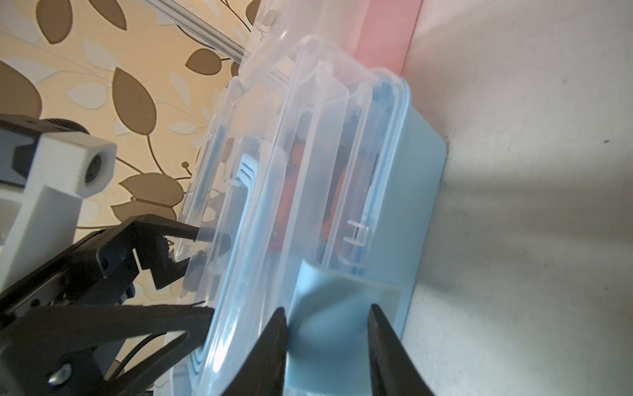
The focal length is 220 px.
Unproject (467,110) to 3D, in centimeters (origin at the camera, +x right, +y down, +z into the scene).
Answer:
(10.4, -5.5, 15.5)

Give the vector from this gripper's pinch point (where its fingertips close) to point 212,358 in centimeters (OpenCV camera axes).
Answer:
(-5.4, 2.6, 1.7)

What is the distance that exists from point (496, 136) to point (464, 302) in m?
0.097

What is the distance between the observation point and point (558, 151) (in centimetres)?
11.4

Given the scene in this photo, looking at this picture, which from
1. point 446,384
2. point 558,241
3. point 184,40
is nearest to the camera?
point 558,241

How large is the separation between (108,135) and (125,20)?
0.928ft

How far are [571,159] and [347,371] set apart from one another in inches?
5.58

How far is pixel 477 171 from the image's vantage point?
14.2 cm

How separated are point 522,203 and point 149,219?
0.979ft

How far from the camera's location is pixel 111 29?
1.850 ft

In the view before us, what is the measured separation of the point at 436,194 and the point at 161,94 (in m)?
0.752

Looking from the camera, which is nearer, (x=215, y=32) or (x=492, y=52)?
(x=492, y=52)

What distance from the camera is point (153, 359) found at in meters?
0.140

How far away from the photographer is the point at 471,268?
0.441 ft

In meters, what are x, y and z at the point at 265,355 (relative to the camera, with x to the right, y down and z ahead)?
(-0.016, 0.046, 0.069)

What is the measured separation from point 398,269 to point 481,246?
5.0 centimetres

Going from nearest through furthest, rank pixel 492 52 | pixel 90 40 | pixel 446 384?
pixel 446 384
pixel 492 52
pixel 90 40

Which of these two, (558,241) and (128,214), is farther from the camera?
(128,214)

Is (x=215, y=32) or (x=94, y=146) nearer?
(x=94, y=146)

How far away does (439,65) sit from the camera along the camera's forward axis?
181 mm

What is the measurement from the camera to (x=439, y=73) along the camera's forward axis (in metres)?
0.179

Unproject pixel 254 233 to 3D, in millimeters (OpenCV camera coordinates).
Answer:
(-31, 17, 107)

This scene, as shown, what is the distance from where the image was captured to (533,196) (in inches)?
4.67

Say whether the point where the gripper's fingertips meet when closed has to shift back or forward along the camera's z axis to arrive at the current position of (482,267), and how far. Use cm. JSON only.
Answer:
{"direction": "forward", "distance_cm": 3.5}

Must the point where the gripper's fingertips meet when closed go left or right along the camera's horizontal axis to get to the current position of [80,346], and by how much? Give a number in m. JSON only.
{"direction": "left", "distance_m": 0.127}

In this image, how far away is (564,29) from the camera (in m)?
0.124

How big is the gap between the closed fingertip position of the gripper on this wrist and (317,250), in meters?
0.031
